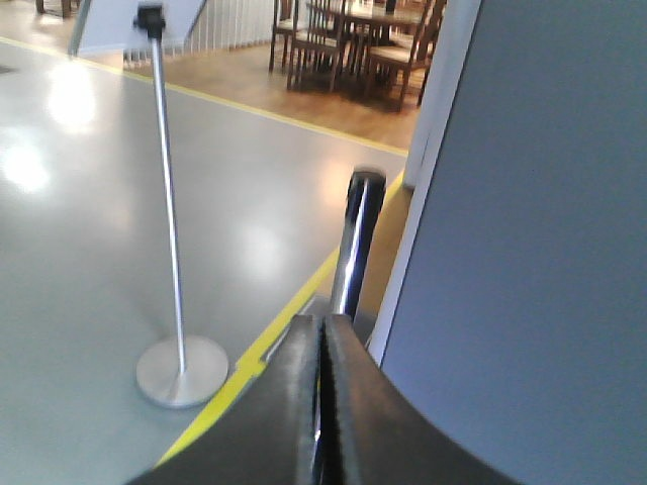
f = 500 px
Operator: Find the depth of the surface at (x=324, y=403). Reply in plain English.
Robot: I'd estimate 0.10 m.
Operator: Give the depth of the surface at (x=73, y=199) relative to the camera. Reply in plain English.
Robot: The camera is 2.46 m from the surface at (x=73, y=199).
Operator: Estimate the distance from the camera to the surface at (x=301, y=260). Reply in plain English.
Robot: Its depth is about 2.21 m.
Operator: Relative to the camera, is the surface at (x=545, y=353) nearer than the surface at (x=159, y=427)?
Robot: yep
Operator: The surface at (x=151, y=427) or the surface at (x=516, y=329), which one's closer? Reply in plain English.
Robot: The surface at (x=516, y=329), it seems.
